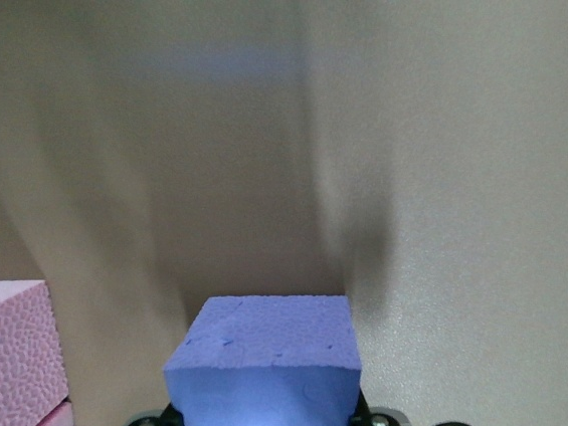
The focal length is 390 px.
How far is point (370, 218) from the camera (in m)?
0.17
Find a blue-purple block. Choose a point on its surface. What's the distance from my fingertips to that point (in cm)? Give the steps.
Where the fingertips would meet: pixel (273, 384), depth ~ 16.4 cm
Blue-purple block: pixel (261, 376), depth ~ 11.6 cm
Forward = object depth - fingertip depth = 11.6 - 16.4 = -4.8 cm
Right of the fingertips ~ 0.0 cm
Down from the fingertips ~ -2.0 cm
Straight-line distance = sqrt(forward**2 + right**2 + down**2) = sqrt((-4.8)**2 + 0.0**2 + (-2.0)**2) = 5.2 cm
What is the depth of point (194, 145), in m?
0.16
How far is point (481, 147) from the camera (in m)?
0.16
